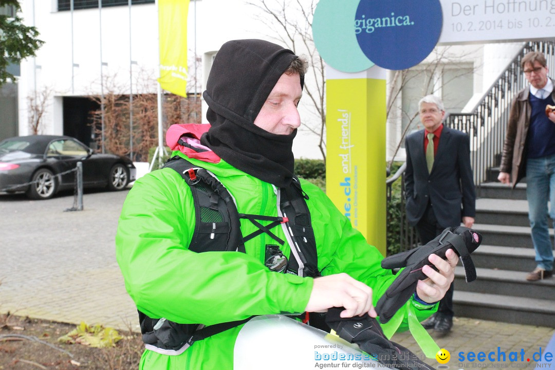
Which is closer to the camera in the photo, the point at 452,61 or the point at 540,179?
the point at 540,179

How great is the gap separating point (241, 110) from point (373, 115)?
403cm

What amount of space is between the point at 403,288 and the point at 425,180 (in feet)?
15.3

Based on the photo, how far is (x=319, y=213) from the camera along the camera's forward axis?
2232mm

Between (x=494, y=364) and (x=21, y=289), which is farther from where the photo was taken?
(x=21, y=289)

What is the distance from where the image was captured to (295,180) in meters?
2.22

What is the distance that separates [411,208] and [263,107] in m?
4.60

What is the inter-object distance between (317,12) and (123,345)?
341 centimetres

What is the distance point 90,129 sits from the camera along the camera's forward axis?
2814 centimetres

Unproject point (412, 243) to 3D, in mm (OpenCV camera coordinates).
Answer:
(1618, 700, 7645)

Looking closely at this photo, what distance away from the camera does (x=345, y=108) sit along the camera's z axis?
592 cm

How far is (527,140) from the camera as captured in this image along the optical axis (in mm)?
6648

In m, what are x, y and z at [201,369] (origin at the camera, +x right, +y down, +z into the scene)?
(-0.23, 0.56, 1.95)

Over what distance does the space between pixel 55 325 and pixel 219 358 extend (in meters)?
5.24

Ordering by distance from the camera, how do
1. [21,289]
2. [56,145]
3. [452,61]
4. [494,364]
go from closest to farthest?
[494,364]
[21,289]
[452,61]
[56,145]

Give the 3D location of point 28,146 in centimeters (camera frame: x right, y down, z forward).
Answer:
(-667, -104, 1703)

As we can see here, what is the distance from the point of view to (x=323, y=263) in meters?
2.21

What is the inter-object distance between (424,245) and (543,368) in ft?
2.69

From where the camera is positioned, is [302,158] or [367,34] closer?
[367,34]

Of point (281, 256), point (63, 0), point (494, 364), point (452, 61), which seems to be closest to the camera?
point (281, 256)

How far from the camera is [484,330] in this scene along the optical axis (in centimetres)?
630

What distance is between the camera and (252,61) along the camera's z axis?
2055 millimetres

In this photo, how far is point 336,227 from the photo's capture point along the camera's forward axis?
2254 mm
